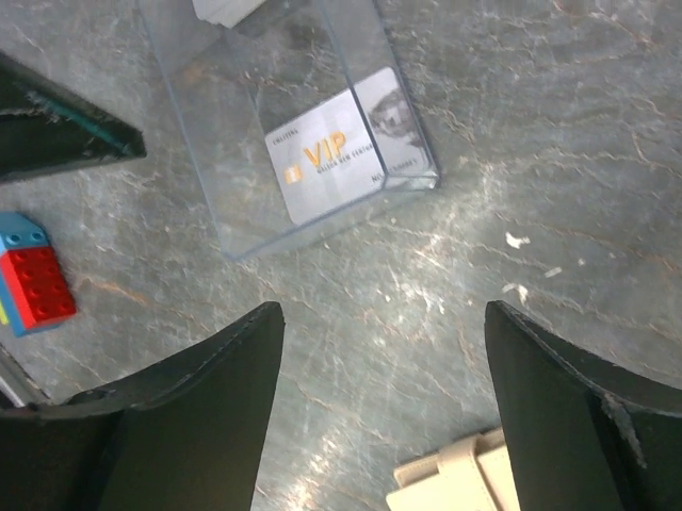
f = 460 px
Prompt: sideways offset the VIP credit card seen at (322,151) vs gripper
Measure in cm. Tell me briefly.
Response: Just about 3.5 cm to the left.

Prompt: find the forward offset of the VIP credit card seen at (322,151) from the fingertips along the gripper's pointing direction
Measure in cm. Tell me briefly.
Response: Estimated 12.7 cm.

